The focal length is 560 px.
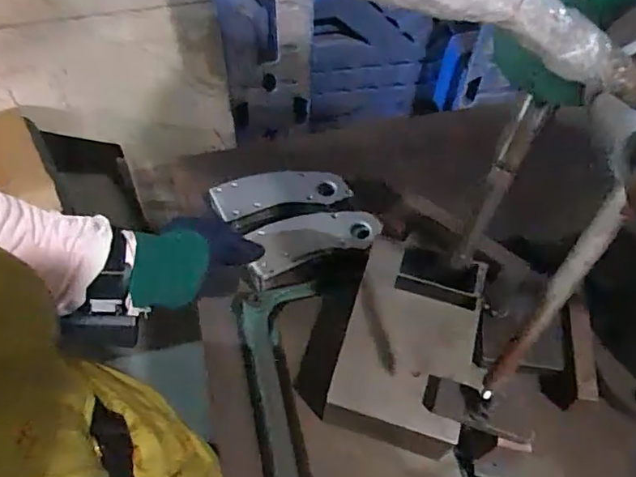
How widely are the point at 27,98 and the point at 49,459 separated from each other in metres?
0.98

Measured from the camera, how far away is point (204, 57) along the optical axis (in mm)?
1061

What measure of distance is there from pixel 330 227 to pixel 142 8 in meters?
0.57

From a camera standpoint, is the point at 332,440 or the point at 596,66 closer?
the point at 596,66

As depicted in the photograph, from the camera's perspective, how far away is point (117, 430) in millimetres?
370

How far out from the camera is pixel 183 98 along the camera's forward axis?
1130 millimetres

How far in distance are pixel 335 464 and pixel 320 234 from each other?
266 millimetres

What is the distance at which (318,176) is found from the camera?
2.464 feet

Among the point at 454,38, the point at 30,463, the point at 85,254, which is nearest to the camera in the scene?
the point at 30,463

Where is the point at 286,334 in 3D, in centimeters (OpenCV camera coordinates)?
(-3.6, 10.8, 62.3)

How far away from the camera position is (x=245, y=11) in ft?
2.67

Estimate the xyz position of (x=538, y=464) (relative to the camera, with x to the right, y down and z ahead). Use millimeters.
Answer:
(206, 212, 532)

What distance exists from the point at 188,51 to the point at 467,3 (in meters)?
0.98

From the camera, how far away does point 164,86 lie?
1.10 m

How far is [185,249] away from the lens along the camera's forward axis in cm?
51.8

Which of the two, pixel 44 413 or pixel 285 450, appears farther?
pixel 285 450

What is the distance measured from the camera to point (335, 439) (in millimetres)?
560

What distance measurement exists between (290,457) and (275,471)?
2.1 centimetres

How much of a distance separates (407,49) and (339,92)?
0.16m

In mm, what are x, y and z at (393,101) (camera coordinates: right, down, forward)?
(157, -287, 1165)

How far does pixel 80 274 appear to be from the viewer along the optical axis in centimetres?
45.8

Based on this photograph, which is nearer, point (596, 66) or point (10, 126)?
point (596, 66)

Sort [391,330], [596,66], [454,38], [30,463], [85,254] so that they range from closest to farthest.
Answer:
[596,66], [30,463], [85,254], [391,330], [454,38]
